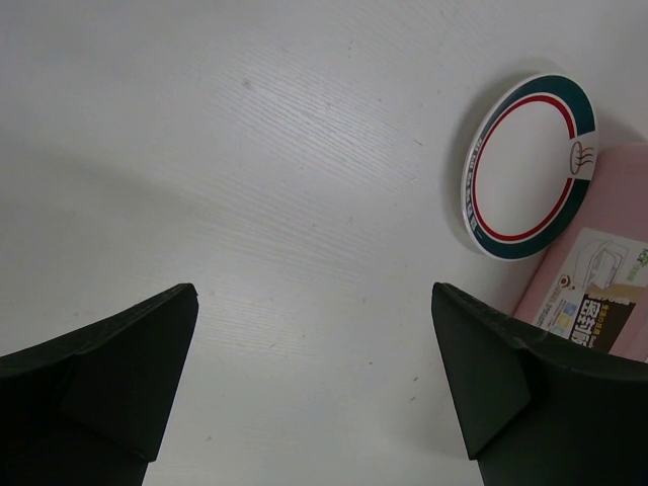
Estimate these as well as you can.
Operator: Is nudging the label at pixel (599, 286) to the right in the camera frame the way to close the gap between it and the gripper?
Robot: No
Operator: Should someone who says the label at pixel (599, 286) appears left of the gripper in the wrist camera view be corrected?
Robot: Yes
